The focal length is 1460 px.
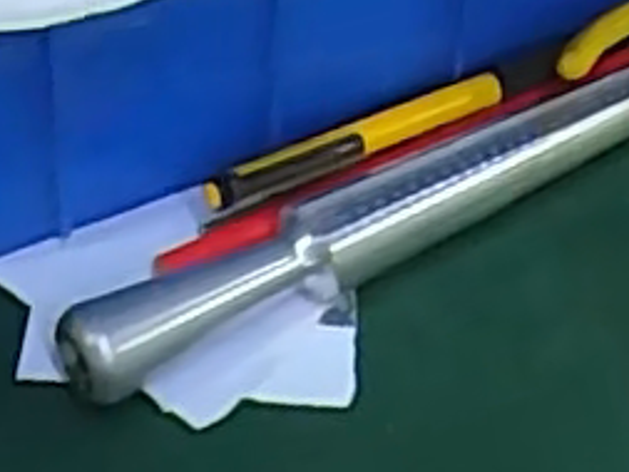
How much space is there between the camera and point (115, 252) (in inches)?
13.95

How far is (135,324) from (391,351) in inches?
2.42

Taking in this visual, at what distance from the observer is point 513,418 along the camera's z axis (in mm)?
325

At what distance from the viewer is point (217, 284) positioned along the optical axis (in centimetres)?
32.4

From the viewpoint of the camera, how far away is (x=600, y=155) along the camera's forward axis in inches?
14.81

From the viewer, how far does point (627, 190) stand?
1.229 ft

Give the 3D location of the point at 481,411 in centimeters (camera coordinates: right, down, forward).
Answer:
(3.7, 3.8, 32.6)

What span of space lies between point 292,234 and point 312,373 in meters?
0.032

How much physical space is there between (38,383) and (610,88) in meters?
0.164

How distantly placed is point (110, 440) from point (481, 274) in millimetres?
98

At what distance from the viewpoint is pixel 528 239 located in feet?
1.188

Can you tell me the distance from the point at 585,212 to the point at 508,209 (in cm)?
2.1

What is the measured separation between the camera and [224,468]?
1.036 feet

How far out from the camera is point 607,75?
381 millimetres

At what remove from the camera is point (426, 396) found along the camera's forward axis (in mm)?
330

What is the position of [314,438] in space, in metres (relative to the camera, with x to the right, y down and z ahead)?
(0.000, 0.044, 0.322)

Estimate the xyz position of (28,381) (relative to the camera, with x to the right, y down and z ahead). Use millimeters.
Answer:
(-64, 32, 326)

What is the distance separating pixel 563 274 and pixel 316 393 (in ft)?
0.230
